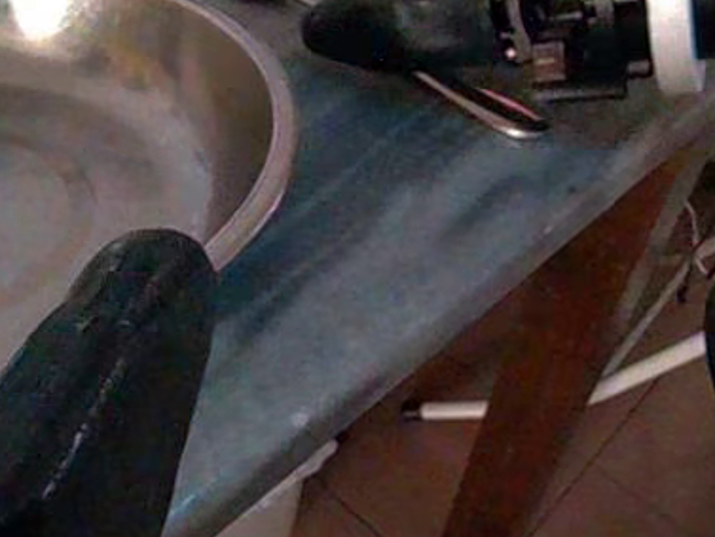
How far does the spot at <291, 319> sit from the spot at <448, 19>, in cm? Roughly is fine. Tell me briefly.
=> Going straight from the spot at <448, 19> to the spot at <291, 319> covers 10cm.
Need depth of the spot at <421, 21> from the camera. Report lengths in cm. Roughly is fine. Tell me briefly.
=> The spot at <421, 21> is at a depth of 22cm.
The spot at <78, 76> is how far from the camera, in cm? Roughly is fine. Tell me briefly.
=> The camera is separated from the spot at <78, 76> by 21cm.
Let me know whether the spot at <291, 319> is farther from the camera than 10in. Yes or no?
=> No
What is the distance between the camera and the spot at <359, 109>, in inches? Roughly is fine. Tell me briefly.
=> The spot at <359, 109> is at a depth of 9in.
